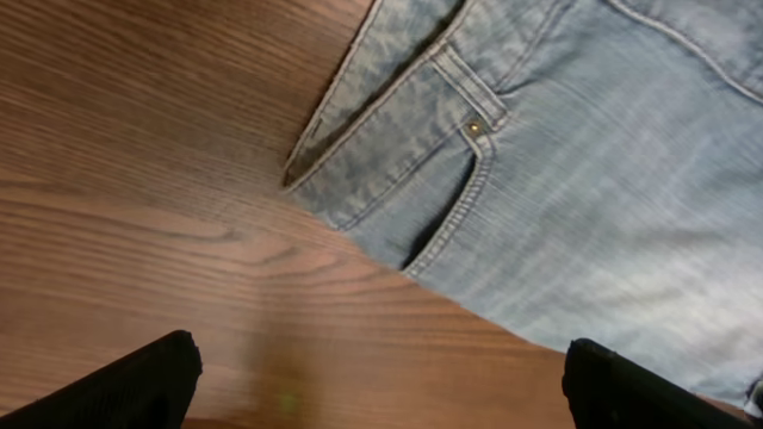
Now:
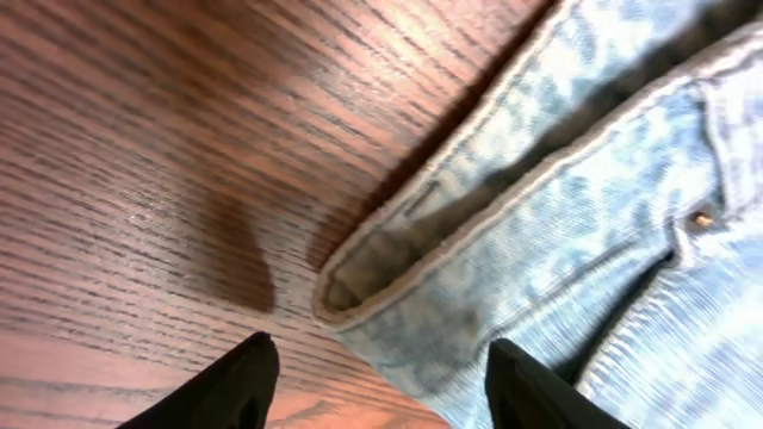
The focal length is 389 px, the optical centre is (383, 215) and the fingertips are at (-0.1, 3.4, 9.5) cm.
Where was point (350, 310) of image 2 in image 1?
[291, 184]
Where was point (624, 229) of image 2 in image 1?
[430, 138]
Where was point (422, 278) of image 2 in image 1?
[318, 166]
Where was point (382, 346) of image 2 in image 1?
[308, 200]
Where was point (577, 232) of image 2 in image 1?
[399, 142]
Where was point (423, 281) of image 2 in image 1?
[319, 168]
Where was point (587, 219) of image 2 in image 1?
[401, 134]
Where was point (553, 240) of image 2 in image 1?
[387, 147]
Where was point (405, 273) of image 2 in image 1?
[312, 165]
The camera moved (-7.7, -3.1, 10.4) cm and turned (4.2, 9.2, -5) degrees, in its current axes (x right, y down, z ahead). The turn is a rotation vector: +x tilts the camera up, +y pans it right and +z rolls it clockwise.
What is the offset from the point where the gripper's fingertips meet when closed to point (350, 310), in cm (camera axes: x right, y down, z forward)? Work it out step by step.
In image 1: (291, 184)
Lens distortion: small
Without the rotation = (291, 184) rotated by (-4.2, -9.2, 5) degrees = (224, 201)
Disparity in x = 224 - 350 = -126 px
Pixels from centre = 224 - 383 = -159 px
Depth = (focal length · move right - pixels from centre · move ahead) / disparity = (389 · (-7.7) - (-159) · 10.4) / (-126) = (-2995.3 - (-1653.6)) / (-126) = -1341.7 / (-126) = 10.6 cm
Right of the camera = (x - centre x) · depth / focal length = (350 - 383) · 10.6 / 389 = -0.9 cm
Down from the camera = (y - centre y) · depth / focal length = (310 - 215) · 10.6 / 389 = 2.6 cm
From the fingertips = (right, down, depth) - fingertips = (-0.9, 2.6, 10.6) - (-0.1, 3.4, 9.5) = (-0.8, -0.8, 1.1) cm
Would closing now pinch that exact spot? maybe
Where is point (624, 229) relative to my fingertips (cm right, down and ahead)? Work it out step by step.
In image 1: (430, 138)
Lens distortion: small
Without the rotation = (430, 138) rotated by (-4.2, -9.2, 5) degrees = (372, 169)
Disparity in x = 372 - 624 = -252 px
Pixels from centre = 372 - 383 = -11 px
Depth = (focal length · move right - pixels from centre · move ahead) / disparity = (389 · (-7.7) - (-11) · 10.4) / (-252) = (-2995.3 - (-114.4)) / (-252) = -2880.9 / (-252) = 11.4 cm
Right of the camera = (x - centre x) · depth / focal length = (624 - 383) · 11.4 / 389 = 7.1 cm
Down from the camera = (y - centre y) · depth / focal length = (229 - 215) · 11.4 / 389 = 0.4 cm
From the fingertips = (right, down, depth) - fingertips = (7.1, 0.4, 11.4) - (-0.1, 3.4, 9.5) = (7.2, -3.0, 1.9) cm
Would closing now pinch that exact spot? no
